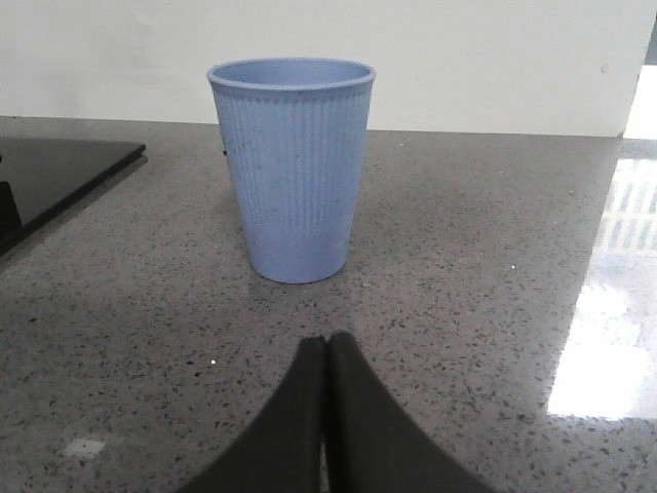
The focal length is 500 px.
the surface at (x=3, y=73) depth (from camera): 22.1 in
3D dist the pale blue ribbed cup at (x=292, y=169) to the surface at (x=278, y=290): 2.8 in
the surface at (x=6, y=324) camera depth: 9.7 in
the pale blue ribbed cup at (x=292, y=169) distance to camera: 9.2 in
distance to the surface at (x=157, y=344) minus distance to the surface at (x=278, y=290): -1.5 in
